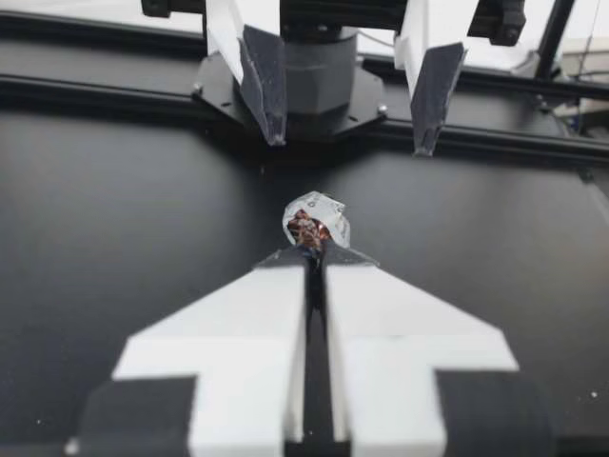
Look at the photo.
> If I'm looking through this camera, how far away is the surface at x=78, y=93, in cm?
60.0 centimetres
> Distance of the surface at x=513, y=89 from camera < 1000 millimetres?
yes
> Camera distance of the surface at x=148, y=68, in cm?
68.7 centimetres
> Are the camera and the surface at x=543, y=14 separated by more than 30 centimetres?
yes
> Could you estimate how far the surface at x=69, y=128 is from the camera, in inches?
22.4 inches
